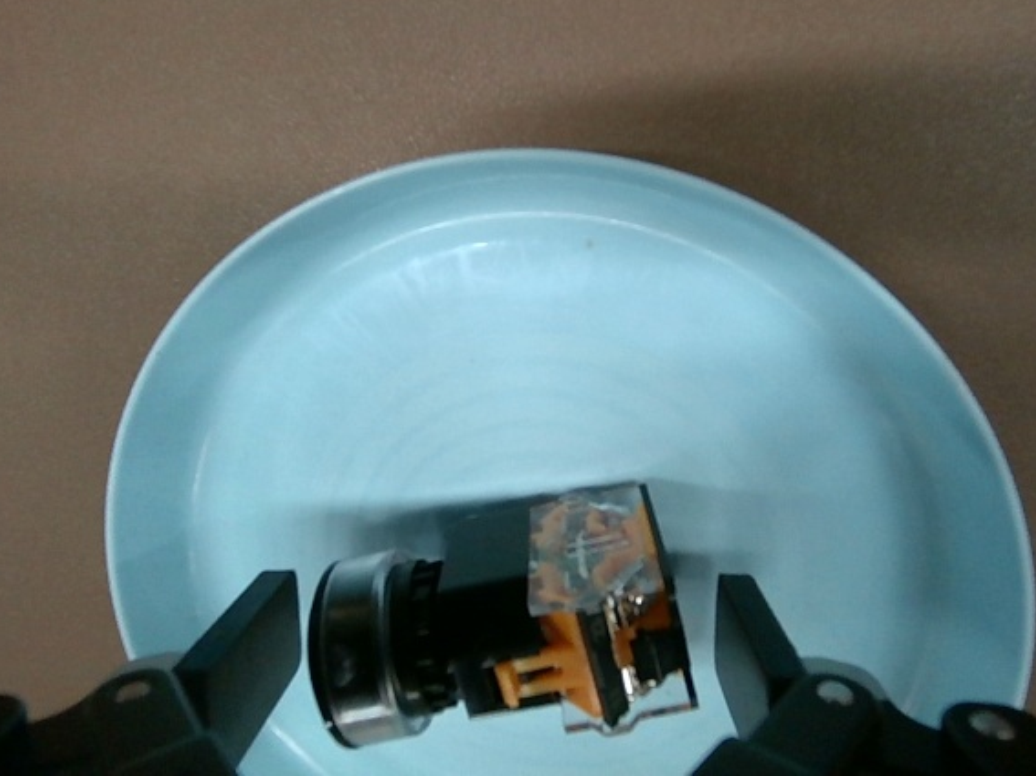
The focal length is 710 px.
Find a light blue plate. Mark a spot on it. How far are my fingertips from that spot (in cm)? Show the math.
Where the fingertips would meet: pixel (507, 613), depth ~ 16.4 cm
Light blue plate: pixel (470, 327), depth ~ 14.4 cm
Ahead = object depth - fingertip depth = 14.4 - 16.4 = -2.0 cm
Right of the fingertips ~ -0.6 cm
Down from the fingertips ~ -6.6 cm
Distance = sqrt(ahead**2 + right**2 + down**2) = sqrt((-2.0)**2 + (-0.6)**2 + (-6.6)**2) = 6.9 cm
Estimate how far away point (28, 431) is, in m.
0.172
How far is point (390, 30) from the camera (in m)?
0.137
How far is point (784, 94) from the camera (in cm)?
13.0
